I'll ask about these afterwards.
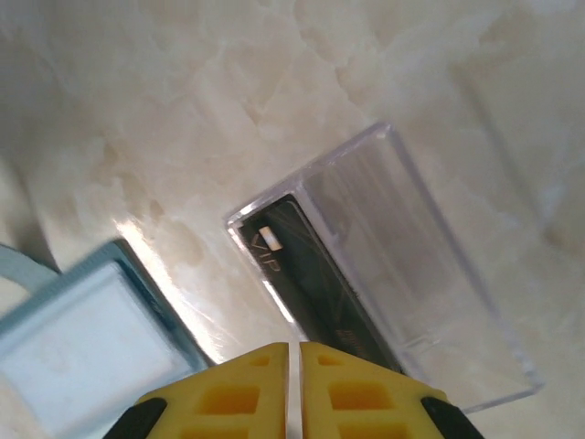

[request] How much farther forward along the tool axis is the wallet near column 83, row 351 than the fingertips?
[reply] 73 mm
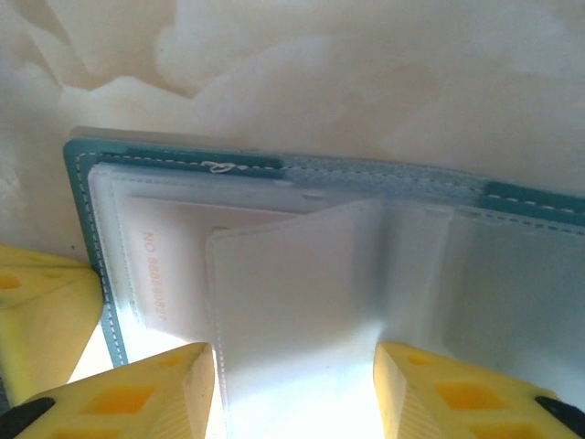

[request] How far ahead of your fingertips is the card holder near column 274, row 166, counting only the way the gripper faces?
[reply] 12 mm
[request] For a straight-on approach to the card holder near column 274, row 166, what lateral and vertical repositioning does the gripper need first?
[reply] left by 5 mm / up by 48 mm
